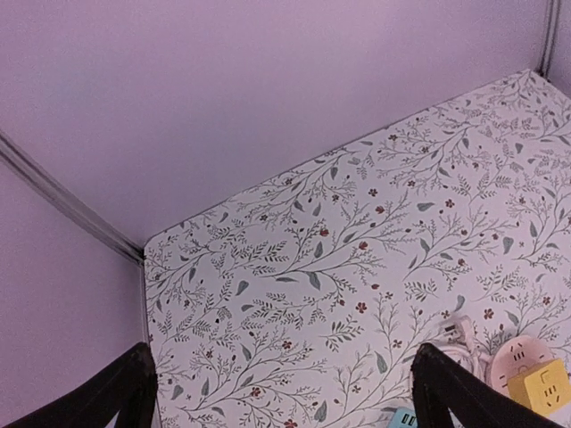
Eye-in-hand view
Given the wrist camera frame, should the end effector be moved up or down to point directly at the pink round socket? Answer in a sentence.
For the fingers to point right at the pink round socket, the wrist-cam view says move down.
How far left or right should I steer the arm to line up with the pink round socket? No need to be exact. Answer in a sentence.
With respect to the gripper tips, the lateral displacement of the pink round socket is 32 cm to the right.
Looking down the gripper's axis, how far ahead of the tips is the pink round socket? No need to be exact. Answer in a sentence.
To be level with the pink round socket, the gripper must still advance 12 cm.
